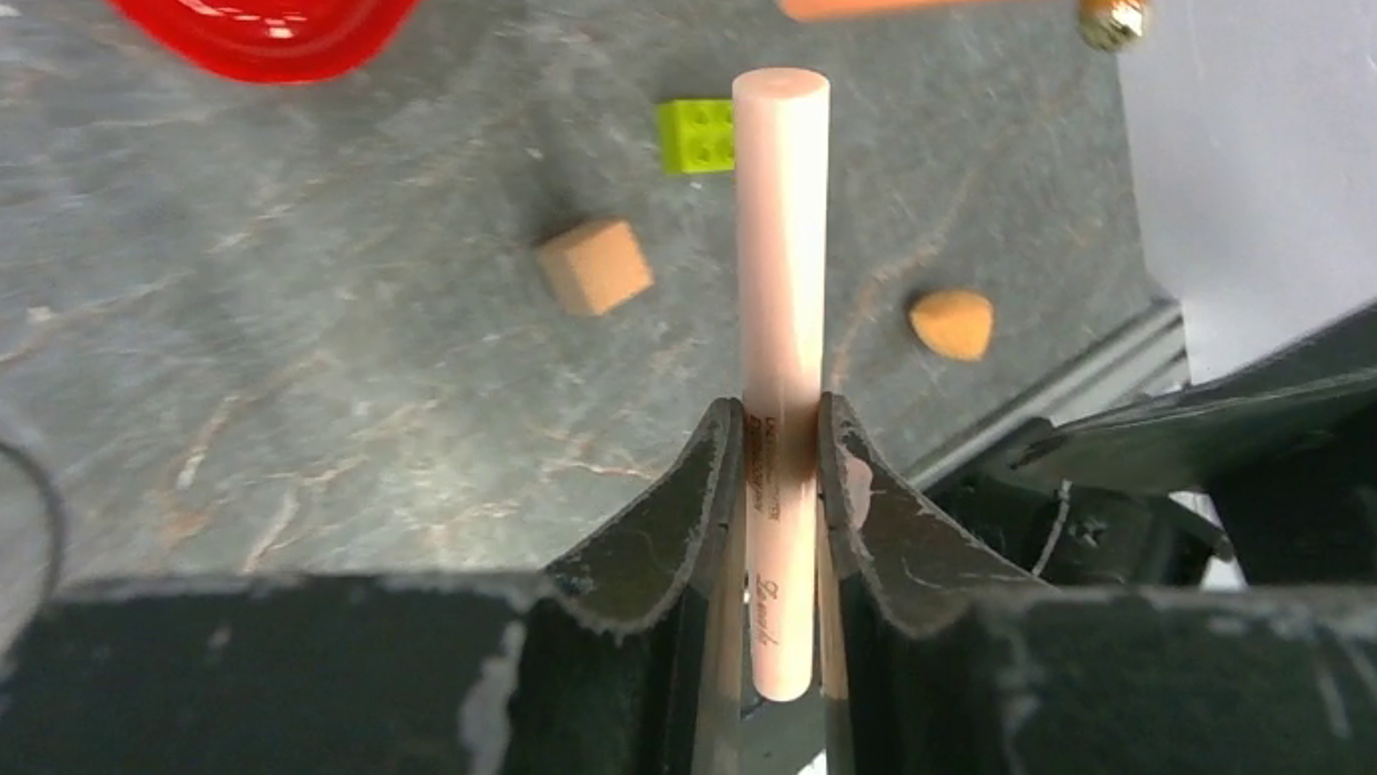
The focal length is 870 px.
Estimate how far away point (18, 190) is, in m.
0.254
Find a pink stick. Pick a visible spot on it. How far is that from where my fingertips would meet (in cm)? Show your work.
Where the fingertips would meet: at (780, 416), depth: about 14.9 cm
Pink stick: at (781, 96), depth: about 10.9 cm
Ahead = object depth - fingertip depth = 10.9 - 14.9 = -4.0 cm
Right of the fingertips: about 0.1 cm
Down from the fingertips: about -4.5 cm
Total distance = sqrt(ahead^2 + right^2 + down^2) = sqrt((-4.0)^2 + 0.1^2 + (-4.5)^2) = 6.0 cm
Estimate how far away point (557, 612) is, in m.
0.038
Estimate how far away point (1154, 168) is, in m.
0.698
